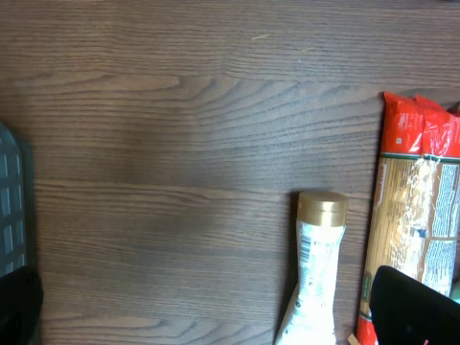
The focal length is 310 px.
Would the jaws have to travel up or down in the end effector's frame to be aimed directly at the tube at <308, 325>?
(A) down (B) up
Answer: A
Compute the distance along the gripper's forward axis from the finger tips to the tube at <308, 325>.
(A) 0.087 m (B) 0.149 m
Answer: B
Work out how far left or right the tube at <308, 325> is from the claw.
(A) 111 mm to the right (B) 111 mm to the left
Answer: A
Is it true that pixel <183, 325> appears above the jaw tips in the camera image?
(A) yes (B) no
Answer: B
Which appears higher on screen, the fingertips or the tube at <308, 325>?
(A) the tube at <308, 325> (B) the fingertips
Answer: B
